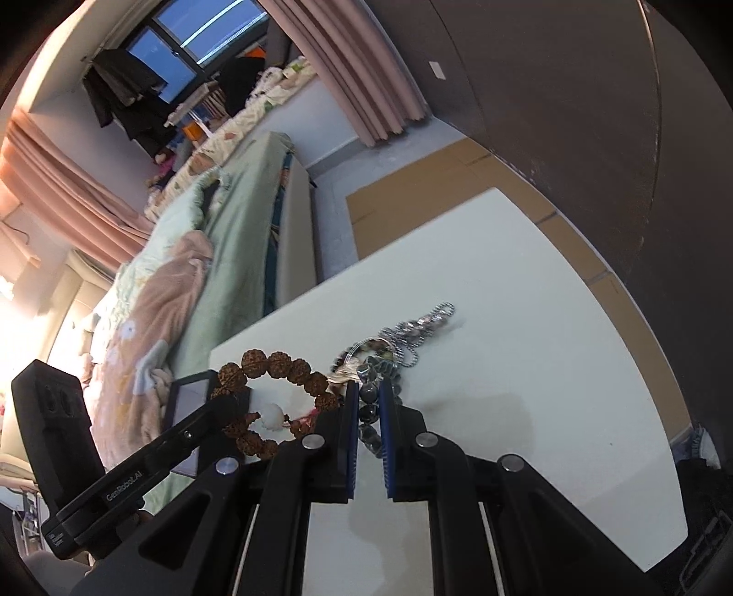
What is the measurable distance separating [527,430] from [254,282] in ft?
1.94

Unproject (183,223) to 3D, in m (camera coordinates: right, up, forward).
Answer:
(-0.574, 0.285, 0.720)

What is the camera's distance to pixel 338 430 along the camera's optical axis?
9.1 cm

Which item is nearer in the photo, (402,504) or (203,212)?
(402,504)

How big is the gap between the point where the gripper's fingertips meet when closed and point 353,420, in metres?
0.03

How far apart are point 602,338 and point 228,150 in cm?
186.6

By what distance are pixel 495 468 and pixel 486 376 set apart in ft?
0.41

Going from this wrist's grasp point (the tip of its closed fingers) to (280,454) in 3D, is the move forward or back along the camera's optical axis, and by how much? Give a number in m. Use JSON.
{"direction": "back", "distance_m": 0.054}

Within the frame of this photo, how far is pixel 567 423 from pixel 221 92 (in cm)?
264.0

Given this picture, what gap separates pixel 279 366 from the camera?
14.4 cm

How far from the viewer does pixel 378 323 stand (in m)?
0.26

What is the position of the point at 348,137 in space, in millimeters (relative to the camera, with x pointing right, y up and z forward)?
(-106, 1074, 1474)

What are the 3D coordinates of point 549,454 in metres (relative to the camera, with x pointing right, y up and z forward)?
(0.116, -0.089, 0.135)

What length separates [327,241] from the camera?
1197 mm

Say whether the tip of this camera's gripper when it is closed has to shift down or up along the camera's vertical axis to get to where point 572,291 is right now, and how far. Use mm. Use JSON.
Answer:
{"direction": "up", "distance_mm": 53}

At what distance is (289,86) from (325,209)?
78.9 cm

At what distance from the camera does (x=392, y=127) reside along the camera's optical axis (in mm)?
1325

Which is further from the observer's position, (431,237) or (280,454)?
(431,237)

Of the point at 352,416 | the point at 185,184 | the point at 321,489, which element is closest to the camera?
the point at 321,489

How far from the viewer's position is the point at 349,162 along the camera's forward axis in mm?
1545

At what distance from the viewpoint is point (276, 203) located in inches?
36.17

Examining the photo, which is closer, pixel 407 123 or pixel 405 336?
pixel 405 336

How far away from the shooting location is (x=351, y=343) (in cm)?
26.3

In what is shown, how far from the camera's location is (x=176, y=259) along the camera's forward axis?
0.57 m

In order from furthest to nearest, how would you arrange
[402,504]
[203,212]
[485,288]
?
[203,212] → [485,288] → [402,504]

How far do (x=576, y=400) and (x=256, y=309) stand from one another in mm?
562

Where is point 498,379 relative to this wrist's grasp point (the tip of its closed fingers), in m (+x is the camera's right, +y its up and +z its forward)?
(0.091, -0.009, 0.049)
